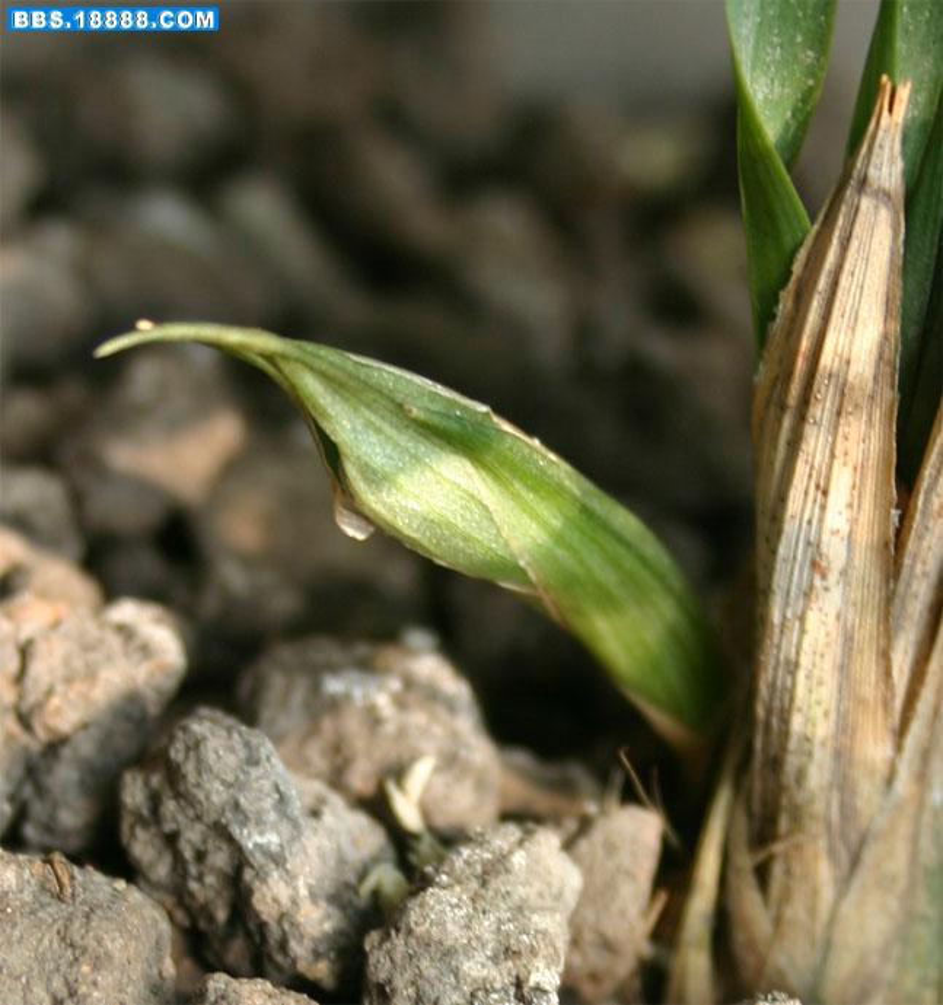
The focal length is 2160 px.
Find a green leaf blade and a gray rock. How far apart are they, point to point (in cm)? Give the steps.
Green leaf blade: at (496, 514), depth ≈ 12.3 cm
Gray rock: at (252, 852), depth ≈ 11.7 cm
Offset in the image plane ≈ 2.3 cm
Depth offset = 12.3 - 11.7 = 0.6 cm
Total distance = √(offset in the image plane² + depth offset²) = √(2.3² + 0.6²) = 2.4 cm
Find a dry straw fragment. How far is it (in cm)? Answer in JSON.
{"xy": [830, 597], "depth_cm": 12.3}
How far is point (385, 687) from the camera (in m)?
0.135
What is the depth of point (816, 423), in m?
0.120
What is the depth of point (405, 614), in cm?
15.7
